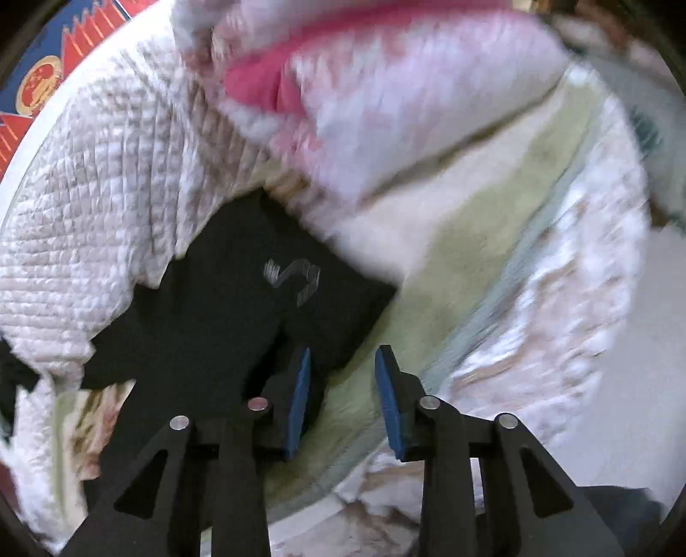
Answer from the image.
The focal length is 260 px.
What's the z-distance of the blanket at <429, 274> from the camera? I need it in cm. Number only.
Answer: 16.0
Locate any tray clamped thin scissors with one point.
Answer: no tray clamped thin scissors visible
